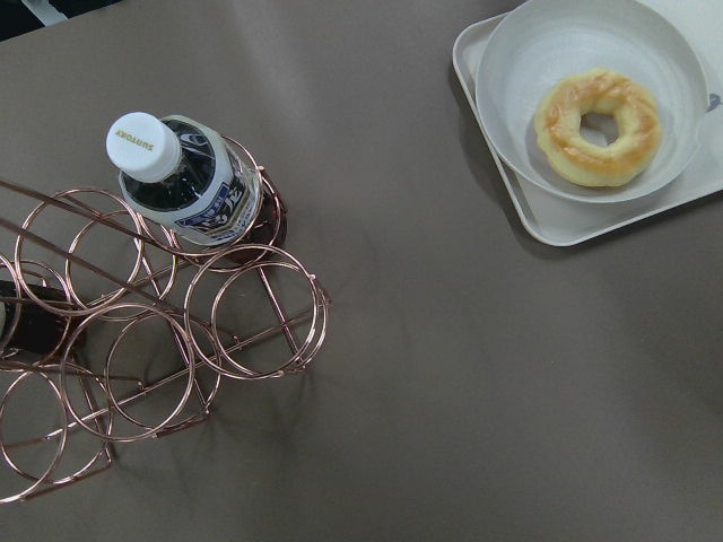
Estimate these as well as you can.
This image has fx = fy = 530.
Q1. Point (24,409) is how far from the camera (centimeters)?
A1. About 43.9 centimeters from the camera.

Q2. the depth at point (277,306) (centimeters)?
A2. Point (277,306) sits about 44.6 centimeters away.

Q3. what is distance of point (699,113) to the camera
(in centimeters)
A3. 44.8 centimeters.

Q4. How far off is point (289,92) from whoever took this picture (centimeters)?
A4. Maybe 48.2 centimeters.

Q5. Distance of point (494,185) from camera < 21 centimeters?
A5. nope

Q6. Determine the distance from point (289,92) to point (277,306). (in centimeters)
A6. 19.8 centimeters

